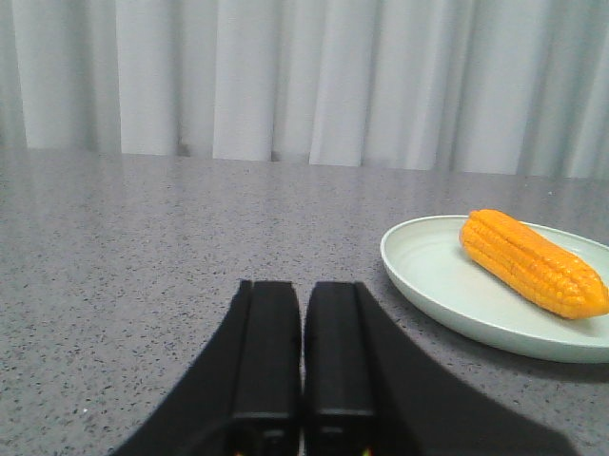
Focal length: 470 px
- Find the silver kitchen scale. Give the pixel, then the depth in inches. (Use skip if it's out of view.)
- skip
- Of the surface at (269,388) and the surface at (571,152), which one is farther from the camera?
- the surface at (571,152)
